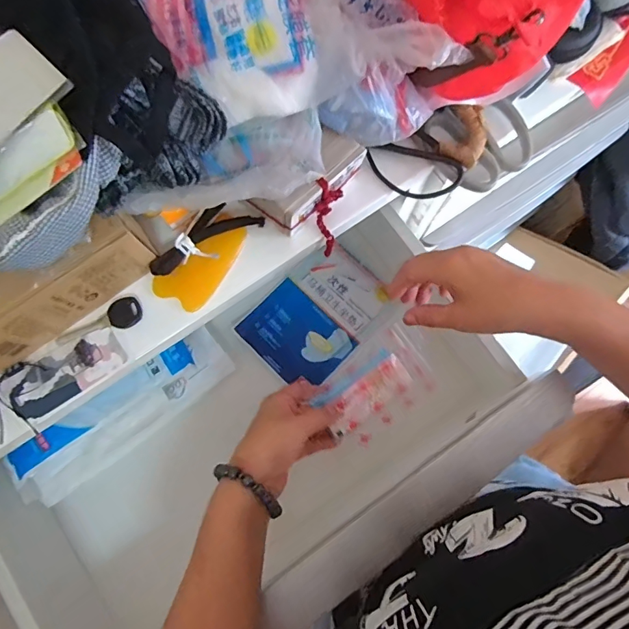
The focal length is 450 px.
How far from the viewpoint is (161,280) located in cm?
38.8

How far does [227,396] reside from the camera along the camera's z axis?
0.738 meters

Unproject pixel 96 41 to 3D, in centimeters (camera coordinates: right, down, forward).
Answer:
(-12.3, -15.5, 25.3)

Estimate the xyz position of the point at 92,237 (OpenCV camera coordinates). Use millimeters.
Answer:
(-155, -54, 311)

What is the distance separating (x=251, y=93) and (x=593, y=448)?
4.878 feet

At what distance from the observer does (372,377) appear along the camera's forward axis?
450 millimetres

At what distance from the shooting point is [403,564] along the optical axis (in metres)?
0.347

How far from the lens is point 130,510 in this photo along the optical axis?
0.556 meters

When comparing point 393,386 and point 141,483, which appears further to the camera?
point 141,483

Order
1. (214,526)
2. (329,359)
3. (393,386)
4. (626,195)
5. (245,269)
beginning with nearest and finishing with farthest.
(214,526) → (245,269) → (393,386) → (329,359) → (626,195)

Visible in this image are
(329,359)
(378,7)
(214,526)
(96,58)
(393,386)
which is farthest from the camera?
(329,359)

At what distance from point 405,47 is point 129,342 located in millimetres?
316

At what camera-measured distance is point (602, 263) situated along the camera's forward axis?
104.2 centimetres

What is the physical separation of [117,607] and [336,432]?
316 mm

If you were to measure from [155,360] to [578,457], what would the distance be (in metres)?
1.386

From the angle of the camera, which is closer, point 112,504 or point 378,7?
point 378,7

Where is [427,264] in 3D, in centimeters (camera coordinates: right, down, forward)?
(9.5, -4.2, 37.5)

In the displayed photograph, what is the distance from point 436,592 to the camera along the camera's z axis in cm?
31.1

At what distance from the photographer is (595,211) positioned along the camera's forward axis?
1.029m

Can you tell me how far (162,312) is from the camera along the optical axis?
0.393 m

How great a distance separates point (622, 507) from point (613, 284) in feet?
3.091

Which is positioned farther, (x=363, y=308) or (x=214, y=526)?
(x=363, y=308)

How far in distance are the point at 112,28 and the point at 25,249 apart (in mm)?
137
